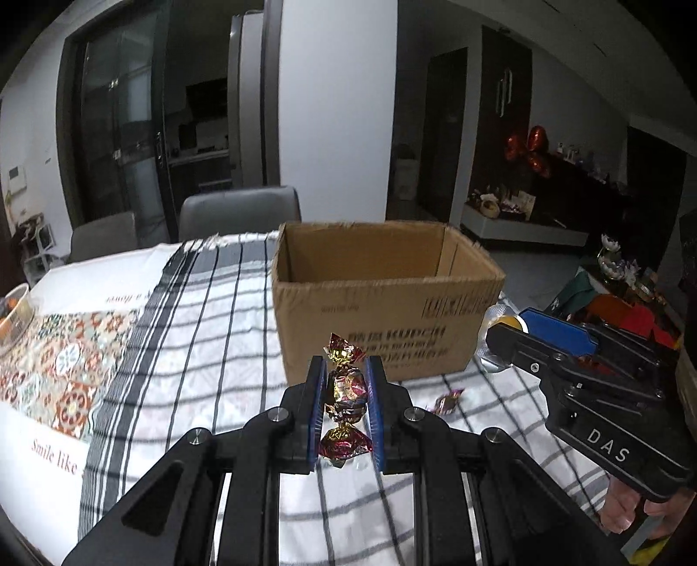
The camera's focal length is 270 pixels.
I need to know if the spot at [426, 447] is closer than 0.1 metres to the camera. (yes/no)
yes
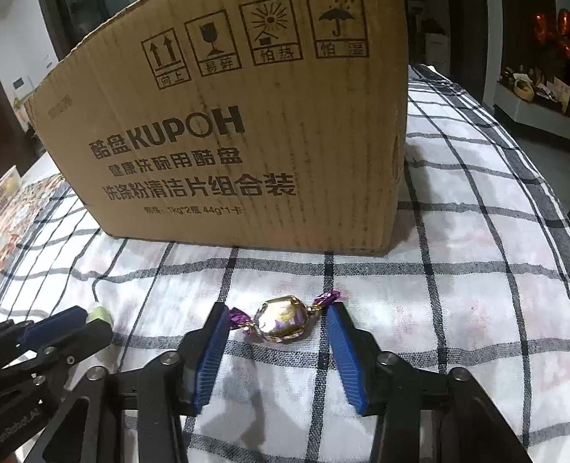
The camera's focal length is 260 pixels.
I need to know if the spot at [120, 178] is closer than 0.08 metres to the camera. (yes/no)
no
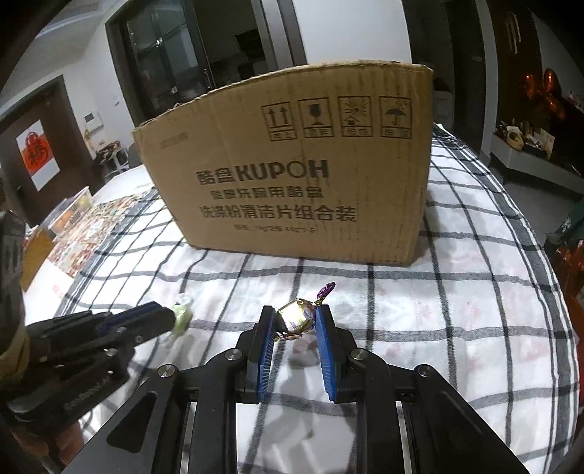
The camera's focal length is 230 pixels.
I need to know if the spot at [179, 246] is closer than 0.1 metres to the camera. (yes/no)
no
